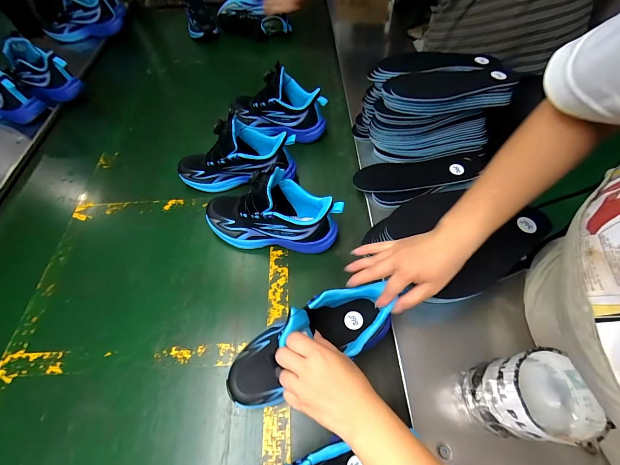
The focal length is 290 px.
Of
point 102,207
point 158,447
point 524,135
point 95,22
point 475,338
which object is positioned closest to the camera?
point 524,135

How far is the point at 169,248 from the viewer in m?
0.542

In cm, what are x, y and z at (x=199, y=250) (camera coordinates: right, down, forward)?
(-20.7, 3.3, 53.5)

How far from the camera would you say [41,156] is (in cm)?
68.9

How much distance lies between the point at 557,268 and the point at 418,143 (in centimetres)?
31.5

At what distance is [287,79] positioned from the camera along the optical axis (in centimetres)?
62.8

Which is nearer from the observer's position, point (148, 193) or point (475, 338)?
point (475, 338)

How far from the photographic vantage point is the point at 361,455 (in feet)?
0.809

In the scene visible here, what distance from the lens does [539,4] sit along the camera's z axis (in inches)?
23.41

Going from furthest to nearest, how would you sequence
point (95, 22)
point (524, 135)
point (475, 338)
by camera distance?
point (95, 22), point (475, 338), point (524, 135)

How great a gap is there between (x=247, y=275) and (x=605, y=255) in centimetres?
45.9

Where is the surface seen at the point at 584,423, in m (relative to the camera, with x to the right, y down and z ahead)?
(0.270, 0.188, 0.282)

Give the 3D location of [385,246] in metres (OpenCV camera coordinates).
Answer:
(0.098, 0.018, 0.370)

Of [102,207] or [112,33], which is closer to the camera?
[102,207]

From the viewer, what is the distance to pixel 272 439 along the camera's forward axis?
0.379 m

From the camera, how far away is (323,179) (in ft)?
2.080

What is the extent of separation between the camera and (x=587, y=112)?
24.5cm

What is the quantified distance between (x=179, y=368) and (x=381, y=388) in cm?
29.7

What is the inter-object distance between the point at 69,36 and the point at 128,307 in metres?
0.956

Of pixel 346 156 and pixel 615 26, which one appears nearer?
pixel 615 26

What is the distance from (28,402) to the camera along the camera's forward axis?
16.23 inches

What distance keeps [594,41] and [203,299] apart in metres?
0.548

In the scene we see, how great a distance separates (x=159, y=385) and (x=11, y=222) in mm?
531
